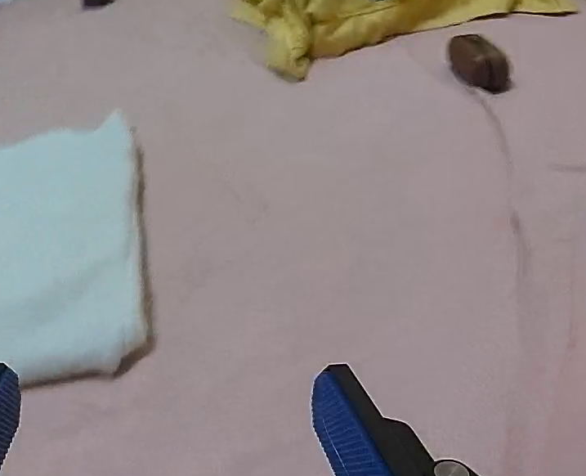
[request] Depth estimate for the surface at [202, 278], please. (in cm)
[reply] Roughly 29.0 cm from the viewpoint.
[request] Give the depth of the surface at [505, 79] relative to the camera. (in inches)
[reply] It's roughly 15.5 in from the lens.
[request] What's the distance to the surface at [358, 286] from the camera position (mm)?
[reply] 274 mm from the camera.
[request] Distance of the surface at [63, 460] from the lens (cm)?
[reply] The depth is 20.2 cm.
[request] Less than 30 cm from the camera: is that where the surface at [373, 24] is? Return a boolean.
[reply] False
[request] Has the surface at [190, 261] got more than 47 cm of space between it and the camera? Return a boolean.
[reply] False
